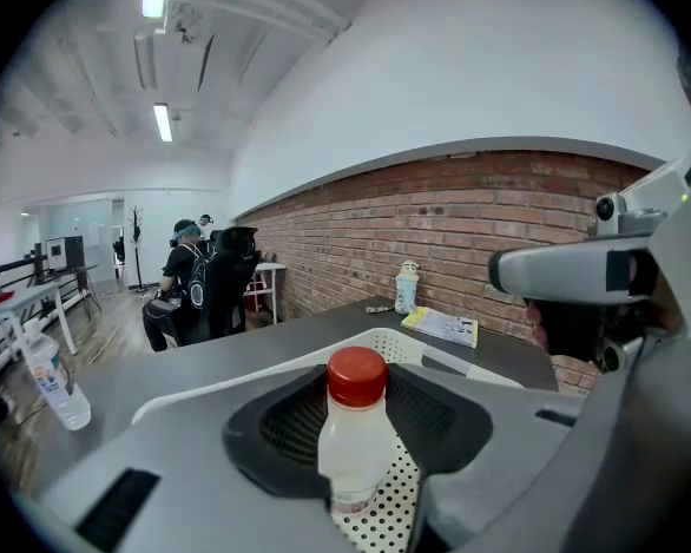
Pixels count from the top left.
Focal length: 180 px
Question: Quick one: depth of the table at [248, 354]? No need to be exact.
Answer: Roughly 43 centimetres from the viewpoint.

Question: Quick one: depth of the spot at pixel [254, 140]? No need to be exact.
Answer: Roughly 218 centimetres from the viewpoint.

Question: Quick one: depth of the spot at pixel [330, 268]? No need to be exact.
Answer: Roughly 126 centimetres from the viewpoint.

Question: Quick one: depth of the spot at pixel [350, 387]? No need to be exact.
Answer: Roughly 9 centimetres from the viewpoint.

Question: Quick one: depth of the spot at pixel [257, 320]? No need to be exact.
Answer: Roughly 218 centimetres from the viewpoint.

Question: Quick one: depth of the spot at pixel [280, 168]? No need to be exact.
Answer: Roughly 148 centimetres from the viewpoint.

